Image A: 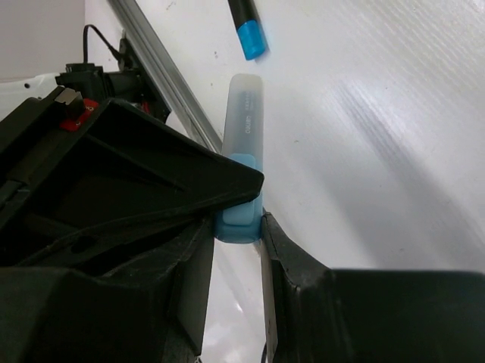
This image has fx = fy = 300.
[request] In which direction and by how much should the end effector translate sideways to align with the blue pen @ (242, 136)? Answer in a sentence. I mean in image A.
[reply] The lateral shift required before the jaws line up with the blue pen @ (242, 136) is 2 millimeters right.
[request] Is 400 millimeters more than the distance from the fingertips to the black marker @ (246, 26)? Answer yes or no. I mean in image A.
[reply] yes
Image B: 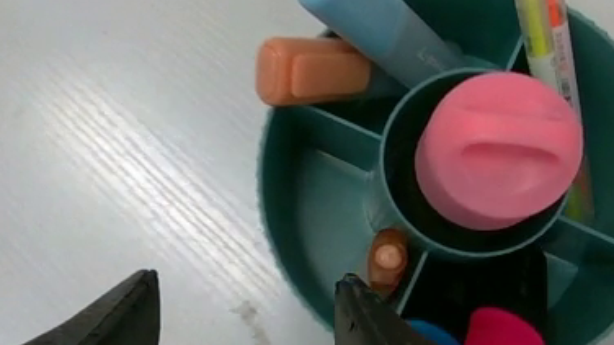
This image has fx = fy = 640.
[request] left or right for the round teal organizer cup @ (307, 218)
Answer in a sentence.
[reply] From the hand's current position, the round teal organizer cup @ (307, 218) is to the right.
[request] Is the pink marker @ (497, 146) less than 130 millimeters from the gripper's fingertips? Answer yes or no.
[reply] yes
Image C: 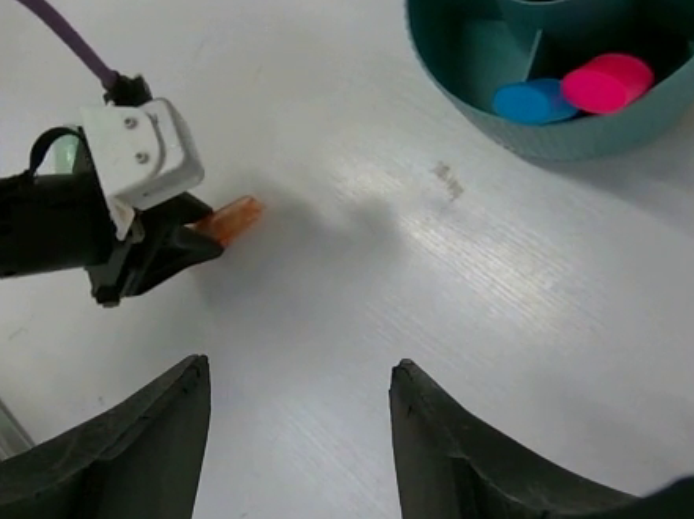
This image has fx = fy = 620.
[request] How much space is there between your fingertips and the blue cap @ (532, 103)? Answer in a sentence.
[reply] The Euclidean distance from the gripper fingertips to the blue cap @ (532, 103) is 164 millimeters.
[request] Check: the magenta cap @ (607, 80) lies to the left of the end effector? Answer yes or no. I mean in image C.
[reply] no
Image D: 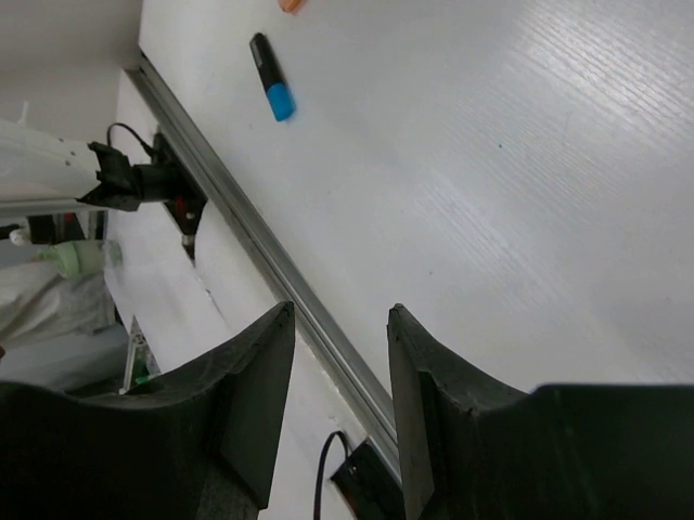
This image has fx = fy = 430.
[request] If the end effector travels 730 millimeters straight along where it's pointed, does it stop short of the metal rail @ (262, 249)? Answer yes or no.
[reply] no
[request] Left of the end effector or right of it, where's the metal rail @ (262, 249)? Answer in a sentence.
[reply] To center on the metal rail @ (262, 249), the arm must translate left.
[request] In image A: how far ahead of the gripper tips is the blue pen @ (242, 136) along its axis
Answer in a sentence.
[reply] The forward distance from the fingertips along the gripper's axis to the blue pen @ (242, 136) is 38 millimeters.
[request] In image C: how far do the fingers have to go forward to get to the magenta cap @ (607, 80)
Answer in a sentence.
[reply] Moving straight along its axis, the tool tip reaches the level of the magenta cap @ (607, 80) after 138 millimeters.
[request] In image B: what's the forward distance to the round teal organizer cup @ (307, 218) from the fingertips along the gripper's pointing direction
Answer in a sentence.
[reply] Along the tool axis, the round teal organizer cup @ (307, 218) sits beyond the tool tip by 112 millimeters.
